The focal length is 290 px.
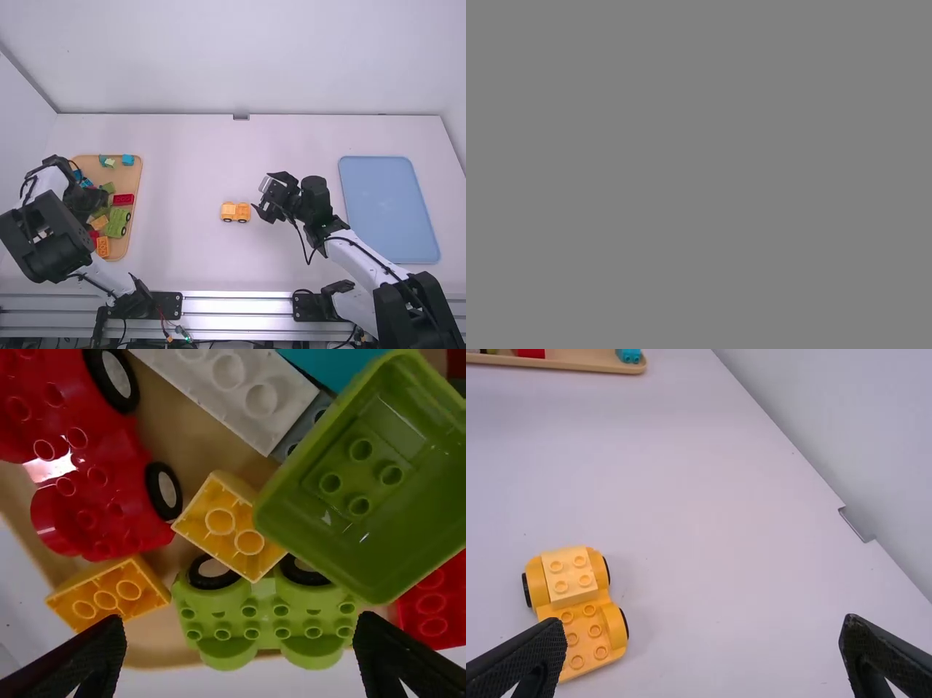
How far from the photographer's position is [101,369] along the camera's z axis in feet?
0.336

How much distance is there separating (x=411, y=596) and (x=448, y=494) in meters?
0.061

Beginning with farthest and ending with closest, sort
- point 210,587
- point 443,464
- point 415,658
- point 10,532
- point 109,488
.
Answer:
point 10,532 > point 210,587 > point 109,488 > point 443,464 > point 415,658

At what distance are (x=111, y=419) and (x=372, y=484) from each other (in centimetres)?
10.0

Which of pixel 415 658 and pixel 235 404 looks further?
pixel 235 404

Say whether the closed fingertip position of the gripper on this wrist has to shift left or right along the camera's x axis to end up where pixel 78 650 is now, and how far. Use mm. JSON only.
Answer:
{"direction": "left", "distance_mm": 40}

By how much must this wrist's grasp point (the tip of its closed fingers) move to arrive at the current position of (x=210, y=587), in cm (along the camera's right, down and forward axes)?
(-1.5, -0.4, 4.7)

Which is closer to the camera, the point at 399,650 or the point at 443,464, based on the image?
the point at 399,650

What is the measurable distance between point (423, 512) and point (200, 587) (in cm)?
10.2

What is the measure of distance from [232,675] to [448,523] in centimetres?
17.8

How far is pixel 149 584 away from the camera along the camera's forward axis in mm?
145

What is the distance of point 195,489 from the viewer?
141 millimetres

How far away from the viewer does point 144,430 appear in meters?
0.130

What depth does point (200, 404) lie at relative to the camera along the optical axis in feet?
0.373

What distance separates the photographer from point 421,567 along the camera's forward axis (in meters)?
0.104

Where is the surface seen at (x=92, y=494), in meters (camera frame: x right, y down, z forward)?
(-0.064, -0.014, 0.123)

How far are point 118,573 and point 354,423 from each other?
0.409 feet

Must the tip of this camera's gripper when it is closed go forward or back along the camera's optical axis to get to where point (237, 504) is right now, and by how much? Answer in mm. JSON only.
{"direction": "forward", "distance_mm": 27}

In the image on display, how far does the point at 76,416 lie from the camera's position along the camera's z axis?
4.15 inches

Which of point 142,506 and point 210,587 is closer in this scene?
point 142,506

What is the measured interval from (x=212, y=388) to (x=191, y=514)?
5.3 cm

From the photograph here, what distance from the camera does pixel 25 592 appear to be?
0.189 m

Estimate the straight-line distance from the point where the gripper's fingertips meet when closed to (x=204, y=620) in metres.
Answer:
0.062

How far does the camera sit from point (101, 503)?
124 mm

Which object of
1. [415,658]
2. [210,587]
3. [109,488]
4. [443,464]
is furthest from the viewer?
[210,587]

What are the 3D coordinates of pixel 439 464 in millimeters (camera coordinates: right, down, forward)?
(68, -21, 95)

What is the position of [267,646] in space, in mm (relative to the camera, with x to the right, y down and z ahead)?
(16, 68, 159)
